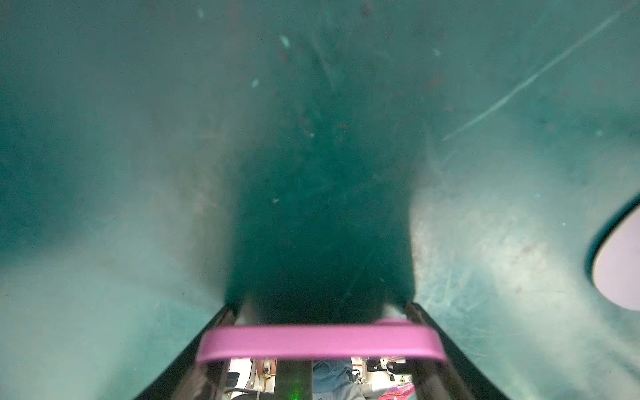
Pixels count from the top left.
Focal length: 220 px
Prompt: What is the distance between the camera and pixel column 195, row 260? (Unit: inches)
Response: 3.1 inches

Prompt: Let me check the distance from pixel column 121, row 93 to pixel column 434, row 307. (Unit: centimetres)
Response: 12.7 centimetres

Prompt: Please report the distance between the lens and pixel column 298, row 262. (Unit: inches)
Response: 3.2 inches

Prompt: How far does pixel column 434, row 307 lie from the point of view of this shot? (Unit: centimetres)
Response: 9.7 centimetres

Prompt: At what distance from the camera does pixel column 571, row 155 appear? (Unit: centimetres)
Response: 6.4 centimetres

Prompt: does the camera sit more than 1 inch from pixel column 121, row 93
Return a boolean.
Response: true

